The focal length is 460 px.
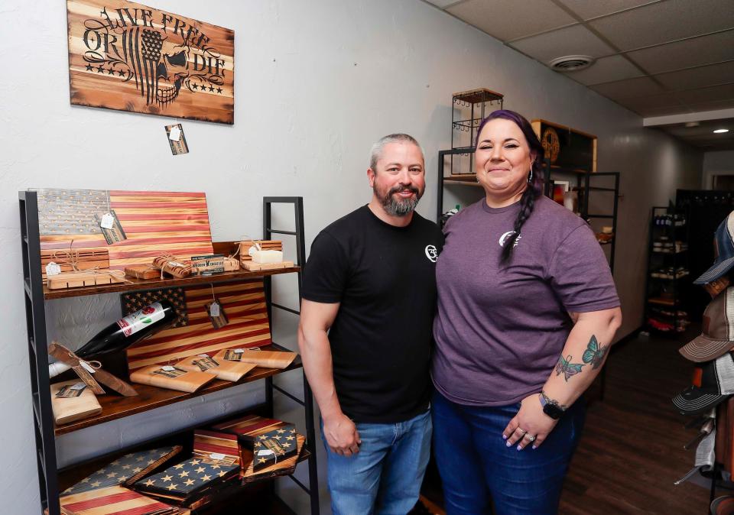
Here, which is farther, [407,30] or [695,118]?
[695,118]

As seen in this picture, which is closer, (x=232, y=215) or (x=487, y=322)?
(x=487, y=322)

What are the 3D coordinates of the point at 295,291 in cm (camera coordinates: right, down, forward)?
(-31, 15, 196)

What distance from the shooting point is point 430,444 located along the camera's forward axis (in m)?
1.59

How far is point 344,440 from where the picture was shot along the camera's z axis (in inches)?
55.1

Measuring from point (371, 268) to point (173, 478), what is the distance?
2.72ft

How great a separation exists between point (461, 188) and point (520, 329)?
172 centimetres

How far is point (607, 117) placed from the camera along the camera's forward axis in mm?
4637

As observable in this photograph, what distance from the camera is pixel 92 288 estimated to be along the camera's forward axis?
3.66 feet

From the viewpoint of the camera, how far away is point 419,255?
4.92 ft

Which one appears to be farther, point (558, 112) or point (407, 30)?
point (558, 112)

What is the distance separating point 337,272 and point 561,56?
2908 mm

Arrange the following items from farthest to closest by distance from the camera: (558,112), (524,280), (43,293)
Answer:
1. (558,112)
2. (524,280)
3. (43,293)

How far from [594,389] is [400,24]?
3.31 meters

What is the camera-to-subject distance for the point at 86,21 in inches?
52.6

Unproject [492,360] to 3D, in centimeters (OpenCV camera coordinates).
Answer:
(36, 30, 134)

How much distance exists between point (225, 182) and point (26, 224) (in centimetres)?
68

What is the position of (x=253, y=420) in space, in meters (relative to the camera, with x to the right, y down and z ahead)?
(-0.41, 0.59, 1.66)

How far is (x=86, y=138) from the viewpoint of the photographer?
1.38 meters

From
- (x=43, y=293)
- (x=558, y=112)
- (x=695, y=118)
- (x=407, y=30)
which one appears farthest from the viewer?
(x=695, y=118)

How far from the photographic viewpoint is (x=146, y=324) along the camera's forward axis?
1337mm

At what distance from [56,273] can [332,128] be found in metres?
1.25

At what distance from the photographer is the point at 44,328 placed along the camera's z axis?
105cm
